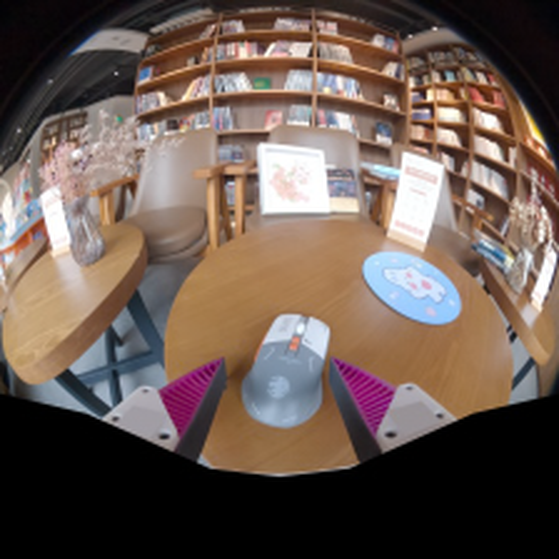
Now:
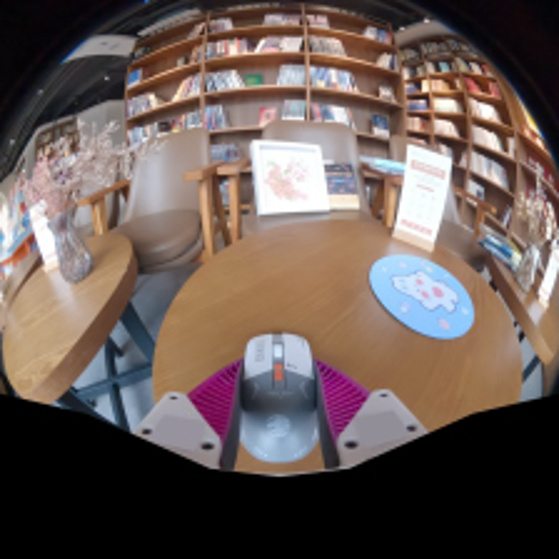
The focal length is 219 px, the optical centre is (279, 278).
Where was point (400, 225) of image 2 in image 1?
[394, 226]
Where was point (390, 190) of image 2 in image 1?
[388, 195]
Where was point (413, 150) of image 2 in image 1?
[408, 157]
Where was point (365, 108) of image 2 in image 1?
[369, 116]
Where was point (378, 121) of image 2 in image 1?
[381, 128]
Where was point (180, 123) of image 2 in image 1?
[188, 123]
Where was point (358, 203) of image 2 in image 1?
[357, 207]
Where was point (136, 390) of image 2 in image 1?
[134, 378]
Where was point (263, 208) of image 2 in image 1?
[266, 207]
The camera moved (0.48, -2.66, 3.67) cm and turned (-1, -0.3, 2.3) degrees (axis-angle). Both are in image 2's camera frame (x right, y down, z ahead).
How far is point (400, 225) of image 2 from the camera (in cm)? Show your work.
In image 1: (394, 226)
Lens distortion: too large to triangulate
Estimated depth ≈ 42.9 cm
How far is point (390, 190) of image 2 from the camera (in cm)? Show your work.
In image 1: (388, 195)
Lens distortion: too large to triangulate
Estimated depth ≈ 65.9 cm
